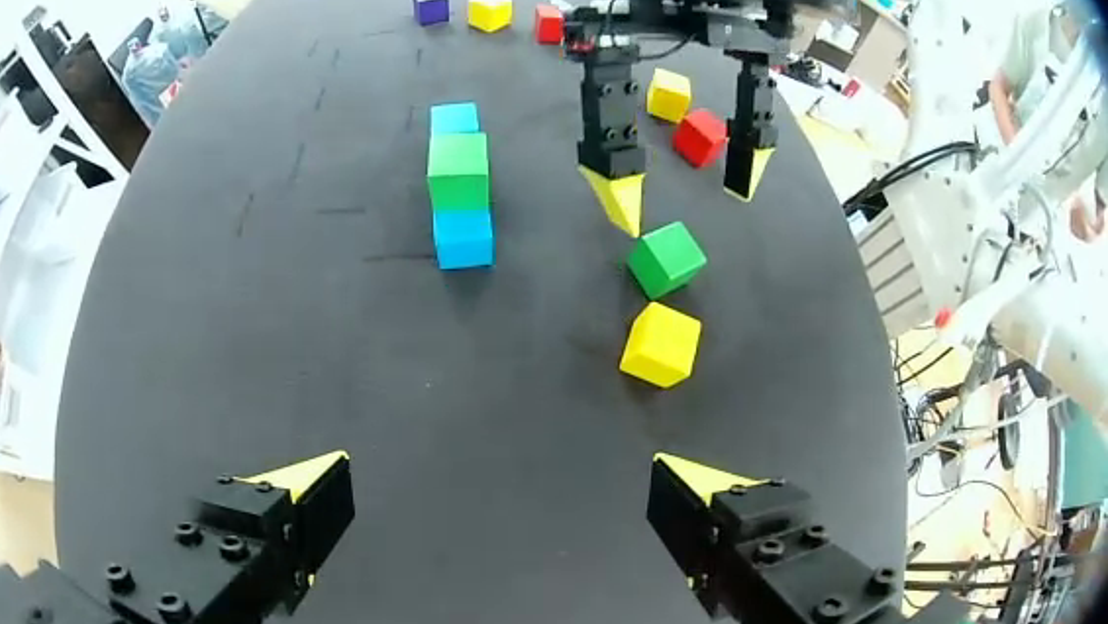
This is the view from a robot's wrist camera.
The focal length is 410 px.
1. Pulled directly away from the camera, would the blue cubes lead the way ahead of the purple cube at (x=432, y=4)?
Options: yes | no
no
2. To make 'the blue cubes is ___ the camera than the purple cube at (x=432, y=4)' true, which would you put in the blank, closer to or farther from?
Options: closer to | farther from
closer to
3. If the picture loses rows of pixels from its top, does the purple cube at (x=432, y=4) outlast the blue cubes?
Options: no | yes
no
